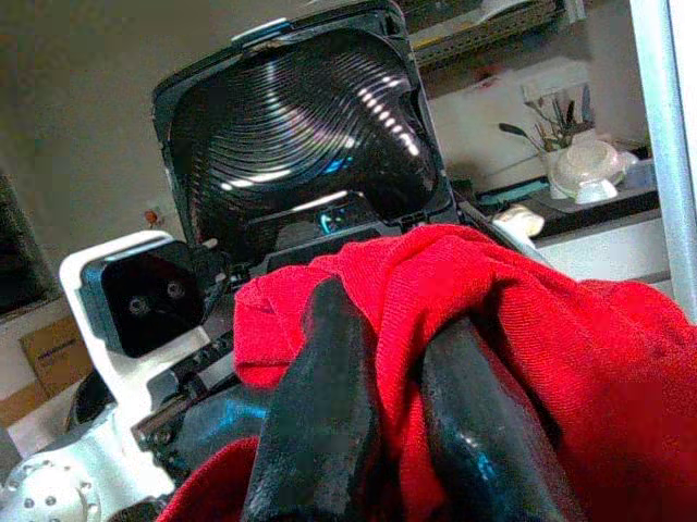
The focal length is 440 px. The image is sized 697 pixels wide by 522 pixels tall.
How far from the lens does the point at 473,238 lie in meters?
0.095

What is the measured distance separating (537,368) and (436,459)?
0.092ft

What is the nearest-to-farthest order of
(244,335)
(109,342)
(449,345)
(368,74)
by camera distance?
(449,345) → (244,335) → (109,342) → (368,74)

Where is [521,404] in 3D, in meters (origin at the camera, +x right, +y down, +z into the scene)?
(0.024, 0.021, 0.061)

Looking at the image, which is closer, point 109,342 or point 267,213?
point 109,342

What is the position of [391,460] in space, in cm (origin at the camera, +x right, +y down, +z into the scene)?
(0.6, 3.0, 6.4)

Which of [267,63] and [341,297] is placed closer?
[341,297]

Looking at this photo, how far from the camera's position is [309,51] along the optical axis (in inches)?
24.40

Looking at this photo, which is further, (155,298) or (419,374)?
(155,298)

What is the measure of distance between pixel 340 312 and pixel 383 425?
0.064ft

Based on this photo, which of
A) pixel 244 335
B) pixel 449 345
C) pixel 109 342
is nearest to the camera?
pixel 449 345

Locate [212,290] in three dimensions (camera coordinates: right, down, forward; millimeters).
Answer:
(-61, 15, 197)

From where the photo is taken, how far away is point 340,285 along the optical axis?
0.083 meters

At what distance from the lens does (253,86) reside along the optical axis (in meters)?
0.631

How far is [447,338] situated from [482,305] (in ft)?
0.036

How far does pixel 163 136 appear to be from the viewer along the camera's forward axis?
0.636 metres

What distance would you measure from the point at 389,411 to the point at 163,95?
0.672m

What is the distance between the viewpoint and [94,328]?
0.164 m

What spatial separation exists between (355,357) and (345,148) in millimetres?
583

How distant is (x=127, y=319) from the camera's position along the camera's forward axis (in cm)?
16.6

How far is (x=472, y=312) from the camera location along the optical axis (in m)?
0.076

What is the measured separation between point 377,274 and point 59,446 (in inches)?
8.64

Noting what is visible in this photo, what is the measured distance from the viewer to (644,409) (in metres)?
0.077
